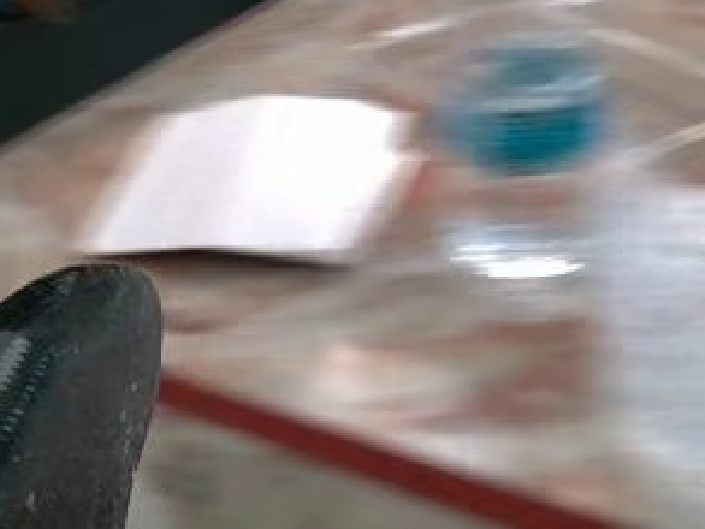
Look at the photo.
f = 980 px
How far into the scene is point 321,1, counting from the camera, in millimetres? approximately 606 mm
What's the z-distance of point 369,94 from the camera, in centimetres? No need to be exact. approximately 46 cm
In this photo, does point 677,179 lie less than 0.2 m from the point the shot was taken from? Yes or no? no
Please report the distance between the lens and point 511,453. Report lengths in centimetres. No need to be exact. approximately 26 cm
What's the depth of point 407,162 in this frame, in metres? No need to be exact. approximately 0.39 m
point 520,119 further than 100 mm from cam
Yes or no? yes
